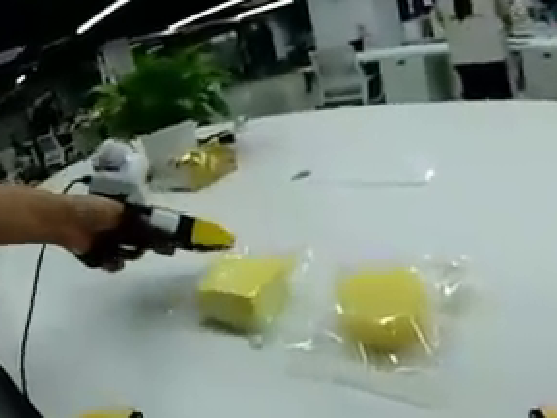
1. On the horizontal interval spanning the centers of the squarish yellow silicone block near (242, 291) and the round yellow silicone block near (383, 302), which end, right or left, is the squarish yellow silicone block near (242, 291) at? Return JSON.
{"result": "left"}
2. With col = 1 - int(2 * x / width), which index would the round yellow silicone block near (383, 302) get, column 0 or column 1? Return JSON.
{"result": "column 0"}
